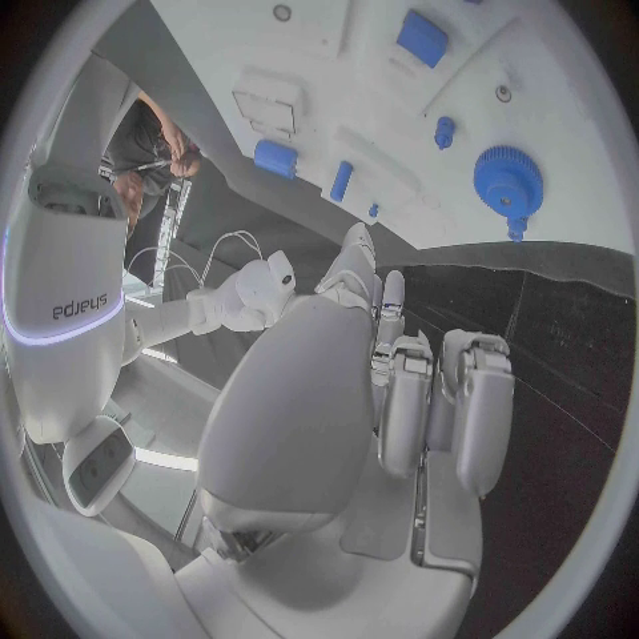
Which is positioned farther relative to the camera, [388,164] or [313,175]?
[313,175]

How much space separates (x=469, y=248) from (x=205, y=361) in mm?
1626

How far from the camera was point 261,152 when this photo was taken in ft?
0.68

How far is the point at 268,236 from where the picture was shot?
1.05 m

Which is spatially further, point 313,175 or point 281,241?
point 281,241

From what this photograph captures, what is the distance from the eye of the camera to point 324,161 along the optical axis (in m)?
0.21

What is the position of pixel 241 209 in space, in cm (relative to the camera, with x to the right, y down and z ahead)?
(-49.8, -54.3, 96.1)

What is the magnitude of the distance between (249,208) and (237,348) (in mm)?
800

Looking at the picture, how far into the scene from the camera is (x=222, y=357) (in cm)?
130.5

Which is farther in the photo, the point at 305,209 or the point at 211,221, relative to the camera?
the point at 211,221

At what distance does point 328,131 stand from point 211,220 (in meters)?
1.19

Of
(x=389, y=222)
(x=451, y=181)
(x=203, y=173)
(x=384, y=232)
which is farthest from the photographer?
(x=203, y=173)

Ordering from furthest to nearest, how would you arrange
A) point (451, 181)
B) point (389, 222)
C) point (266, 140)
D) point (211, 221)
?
point (211, 221) → point (389, 222) → point (266, 140) → point (451, 181)

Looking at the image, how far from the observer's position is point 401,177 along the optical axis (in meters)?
0.17

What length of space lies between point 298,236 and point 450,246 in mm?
915

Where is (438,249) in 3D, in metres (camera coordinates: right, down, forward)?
(0.228, -0.112, 0.301)

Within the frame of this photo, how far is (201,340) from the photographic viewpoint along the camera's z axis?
123.6 cm

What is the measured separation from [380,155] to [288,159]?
0.13 meters

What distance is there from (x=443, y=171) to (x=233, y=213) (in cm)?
115.9

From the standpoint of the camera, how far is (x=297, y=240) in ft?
3.46

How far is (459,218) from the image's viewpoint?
178 millimetres

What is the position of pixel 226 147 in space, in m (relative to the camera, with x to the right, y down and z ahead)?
(-0.195, -0.282, 0.270)

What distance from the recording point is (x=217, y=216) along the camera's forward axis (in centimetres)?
98.2
